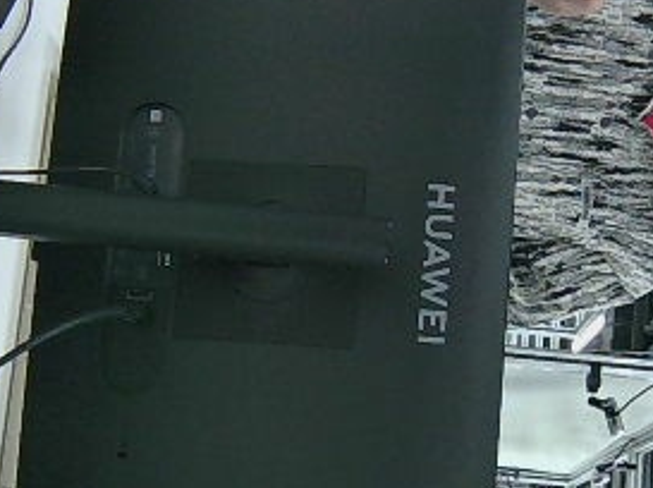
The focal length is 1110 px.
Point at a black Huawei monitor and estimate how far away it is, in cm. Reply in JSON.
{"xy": [293, 61], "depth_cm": 74.5}
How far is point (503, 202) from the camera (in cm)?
72.8
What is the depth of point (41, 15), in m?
0.99
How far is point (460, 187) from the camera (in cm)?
72.6
